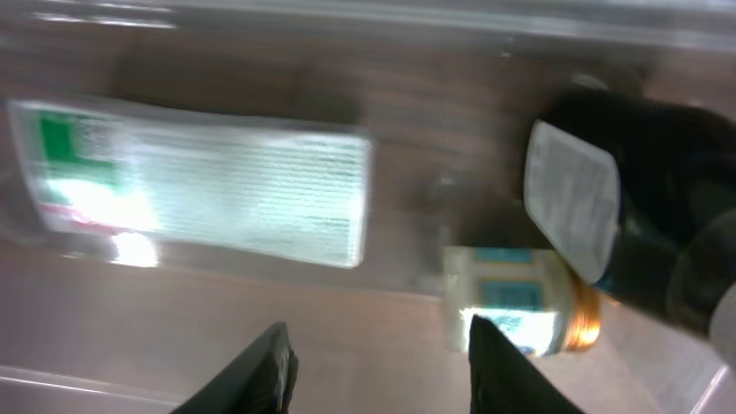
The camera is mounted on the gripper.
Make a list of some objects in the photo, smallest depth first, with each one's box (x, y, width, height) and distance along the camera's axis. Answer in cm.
black bottle: [524, 87, 212, 279], 7.9 cm
small glass jar: [444, 246, 156, 110], 12.8 cm
white plastic packet: [9, 99, 364, 169], 13.1 cm

